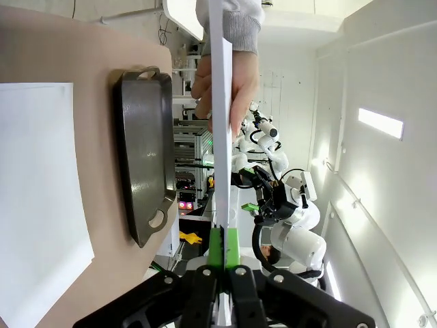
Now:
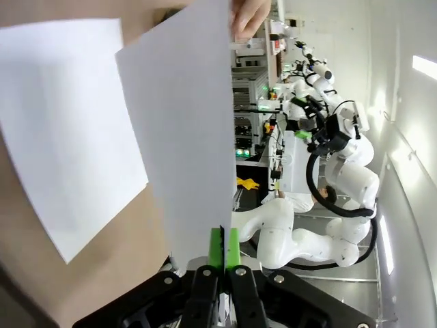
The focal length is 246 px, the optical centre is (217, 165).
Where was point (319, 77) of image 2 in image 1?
[264, 135]
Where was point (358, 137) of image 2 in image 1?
[305, 206]
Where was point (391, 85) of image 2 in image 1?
[335, 137]
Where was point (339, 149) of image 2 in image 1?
[285, 217]
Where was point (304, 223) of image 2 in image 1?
hidden
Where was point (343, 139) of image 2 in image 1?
[290, 208]
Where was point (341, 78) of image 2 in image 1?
[286, 130]
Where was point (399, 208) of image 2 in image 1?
[345, 254]
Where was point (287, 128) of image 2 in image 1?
[230, 183]
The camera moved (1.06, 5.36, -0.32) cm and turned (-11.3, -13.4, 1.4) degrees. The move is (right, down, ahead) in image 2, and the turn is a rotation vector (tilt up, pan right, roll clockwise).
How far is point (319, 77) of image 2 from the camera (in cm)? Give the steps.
Match in image 1: (264, 135)
Lens distortion: too large to triangulate
Estimated depth ≈ 168.3 cm
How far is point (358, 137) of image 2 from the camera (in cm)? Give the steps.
Match in image 1: (305, 206)
Lens distortion: too large to triangulate
Estimated depth ≈ 53.6 cm
